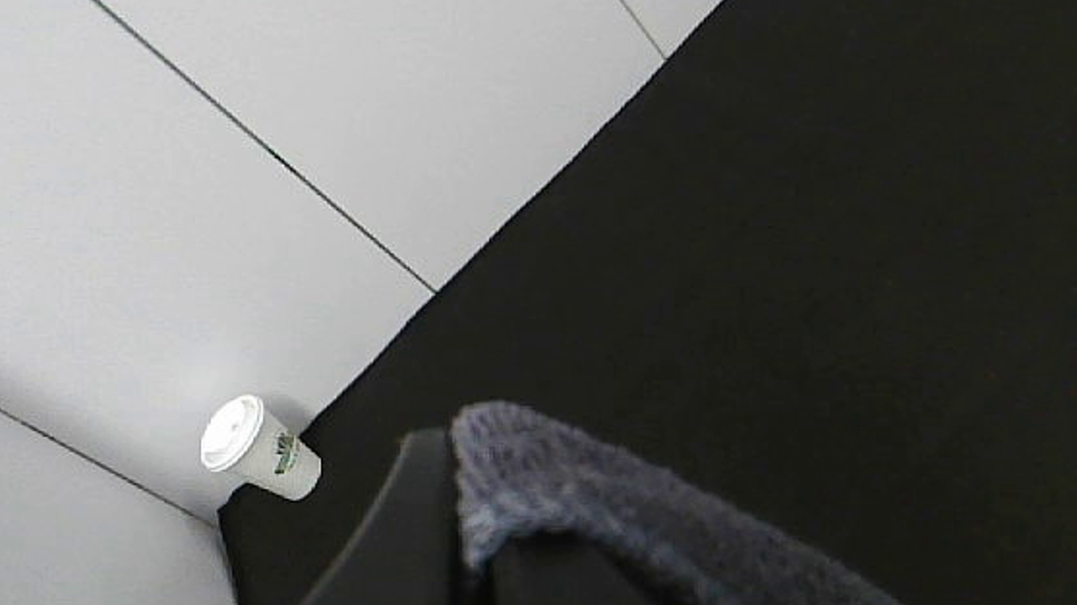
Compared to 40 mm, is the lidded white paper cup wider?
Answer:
Yes.
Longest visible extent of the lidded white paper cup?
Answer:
Roughly 142 mm.
